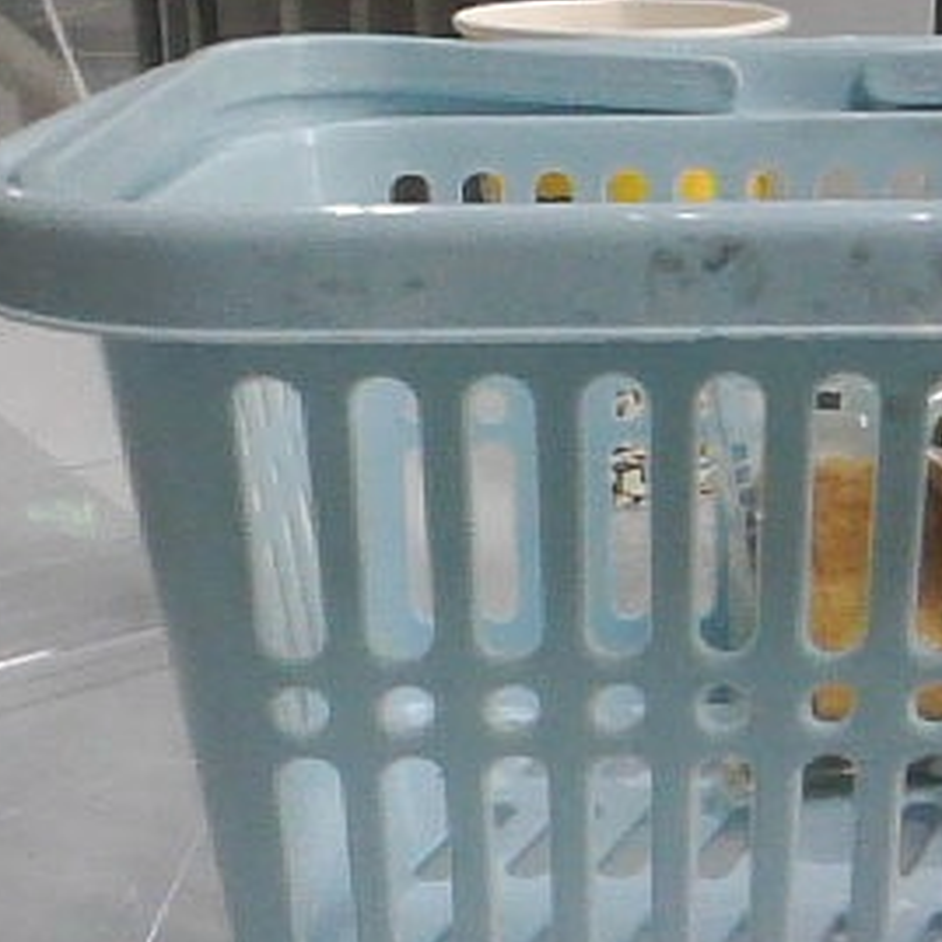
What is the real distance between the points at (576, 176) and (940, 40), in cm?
10.4
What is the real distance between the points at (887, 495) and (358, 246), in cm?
9.7
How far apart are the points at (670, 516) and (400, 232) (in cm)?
6.9
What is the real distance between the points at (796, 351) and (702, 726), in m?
0.072
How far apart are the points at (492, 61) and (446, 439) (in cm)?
20.5
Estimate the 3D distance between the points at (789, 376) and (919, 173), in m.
0.200
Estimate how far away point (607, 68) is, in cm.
45.5
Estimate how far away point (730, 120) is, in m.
0.458
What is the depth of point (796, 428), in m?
0.286
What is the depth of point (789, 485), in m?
0.290
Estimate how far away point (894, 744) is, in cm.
31.3
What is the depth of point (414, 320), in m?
0.256
